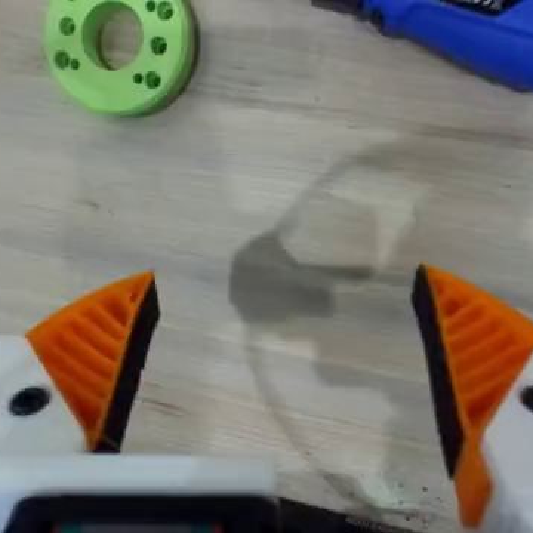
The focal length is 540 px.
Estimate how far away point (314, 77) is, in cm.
31.7
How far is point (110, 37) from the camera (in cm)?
33.3
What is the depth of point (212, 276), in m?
0.345
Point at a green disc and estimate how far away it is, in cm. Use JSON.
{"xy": [129, 91], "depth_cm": 31.7}
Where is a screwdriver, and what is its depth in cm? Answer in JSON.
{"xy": [526, 42], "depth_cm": 26.2}
